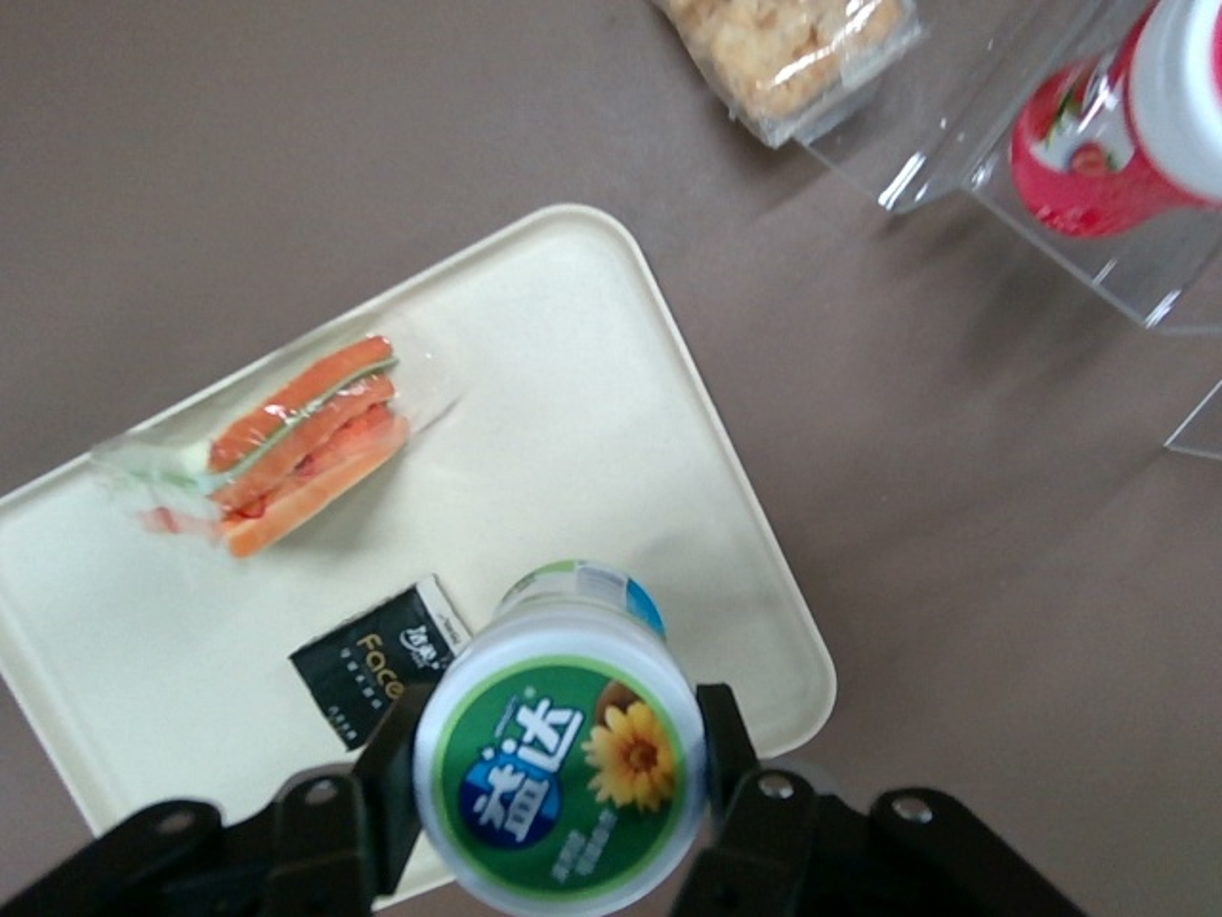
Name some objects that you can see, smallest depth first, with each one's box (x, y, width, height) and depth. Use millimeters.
- clear plastic container: [414, 562, 292, 355]; 133 mm
- pink bottle: [1010, 0, 212, 237]; 165 mm
- wrapped sandwich: [92, 334, 338, 224]; 257 mm
- black packet: [290, 577, 180, 172]; 332 mm
- white tray: [0, 206, 834, 625]; 372 mm

